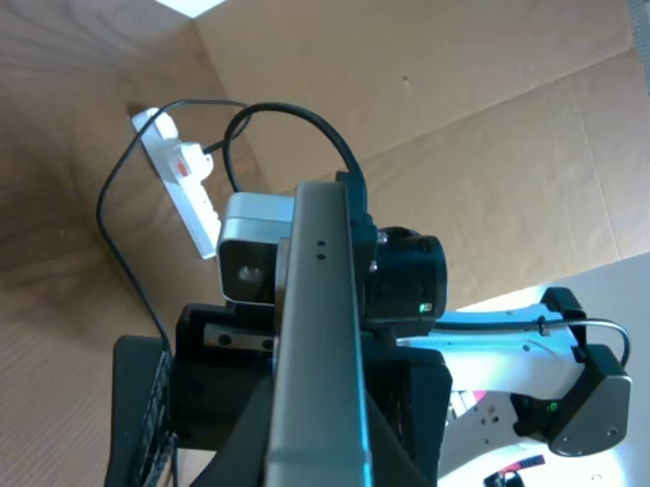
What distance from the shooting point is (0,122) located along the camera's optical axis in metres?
0.361

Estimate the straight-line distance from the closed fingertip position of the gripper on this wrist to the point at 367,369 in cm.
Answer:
9.4

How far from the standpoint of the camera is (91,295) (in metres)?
0.388

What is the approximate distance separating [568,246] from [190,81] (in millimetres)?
824

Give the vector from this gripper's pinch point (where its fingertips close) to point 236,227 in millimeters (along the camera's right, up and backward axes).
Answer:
(-29, 39, -53)

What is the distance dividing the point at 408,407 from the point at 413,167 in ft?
2.648

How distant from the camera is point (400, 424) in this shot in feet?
0.569

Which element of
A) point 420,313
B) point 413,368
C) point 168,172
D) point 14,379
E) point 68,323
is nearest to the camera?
point 413,368

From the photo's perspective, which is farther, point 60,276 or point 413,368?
point 60,276

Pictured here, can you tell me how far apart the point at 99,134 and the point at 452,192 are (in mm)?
686

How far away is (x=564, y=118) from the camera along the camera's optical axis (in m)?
0.862

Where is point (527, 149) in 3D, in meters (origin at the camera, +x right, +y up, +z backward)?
(0.409, 0.190, -0.887)

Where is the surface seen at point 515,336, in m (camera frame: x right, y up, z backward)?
(0.142, -0.069, -0.328)

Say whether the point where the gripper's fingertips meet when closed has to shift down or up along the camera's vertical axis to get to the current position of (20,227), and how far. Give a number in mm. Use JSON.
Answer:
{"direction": "up", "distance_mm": 46}

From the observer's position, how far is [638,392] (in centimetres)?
351.1

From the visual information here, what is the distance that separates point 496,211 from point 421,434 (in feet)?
2.763

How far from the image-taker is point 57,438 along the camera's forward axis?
0.310 m

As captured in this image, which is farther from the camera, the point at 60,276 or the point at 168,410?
the point at 60,276

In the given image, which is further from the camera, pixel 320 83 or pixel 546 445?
pixel 320 83

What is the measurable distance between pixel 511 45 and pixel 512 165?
0.758 ft

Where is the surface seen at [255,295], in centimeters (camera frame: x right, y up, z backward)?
(-2.6, -1.9, -16.4)

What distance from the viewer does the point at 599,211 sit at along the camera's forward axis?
0.896 m

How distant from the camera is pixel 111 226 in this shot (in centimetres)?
44.9

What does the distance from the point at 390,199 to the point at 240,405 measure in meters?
0.794

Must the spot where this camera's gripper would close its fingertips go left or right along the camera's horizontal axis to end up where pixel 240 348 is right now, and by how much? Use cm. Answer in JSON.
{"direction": "left", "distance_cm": 3.8}

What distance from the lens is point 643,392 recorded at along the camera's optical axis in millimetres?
3505

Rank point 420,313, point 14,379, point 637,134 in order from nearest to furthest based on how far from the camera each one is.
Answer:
point 420,313 < point 14,379 < point 637,134
